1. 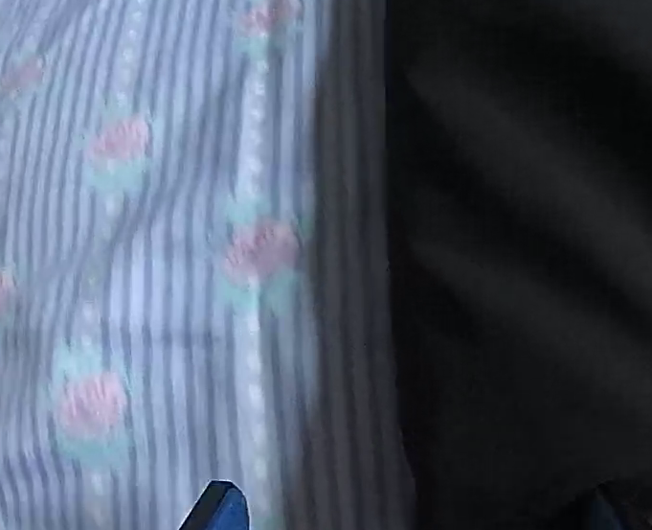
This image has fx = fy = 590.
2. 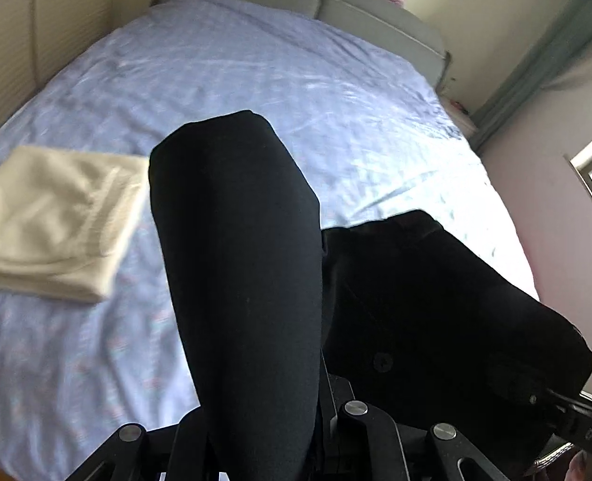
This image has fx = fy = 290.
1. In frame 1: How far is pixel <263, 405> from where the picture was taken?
Pixel <263, 405> sits about 0.130 m away.
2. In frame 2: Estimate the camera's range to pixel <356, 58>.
About 1.127 m.
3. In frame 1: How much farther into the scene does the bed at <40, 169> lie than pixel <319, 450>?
Roughly 0.043 m.
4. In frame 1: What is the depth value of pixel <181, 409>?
0.133 m from the camera.
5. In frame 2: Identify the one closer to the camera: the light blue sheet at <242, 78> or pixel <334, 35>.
The light blue sheet at <242, 78> is the nearer one.
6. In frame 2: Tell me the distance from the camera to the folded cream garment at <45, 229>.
It's about 0.280 m away.
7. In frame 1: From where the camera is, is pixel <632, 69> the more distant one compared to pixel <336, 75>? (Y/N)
N
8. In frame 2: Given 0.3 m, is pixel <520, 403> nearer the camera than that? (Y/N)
Y
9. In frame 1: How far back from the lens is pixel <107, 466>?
Estimated at 0.131 m.
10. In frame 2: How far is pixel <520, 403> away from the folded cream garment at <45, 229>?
About 0.531 m, straight-line.
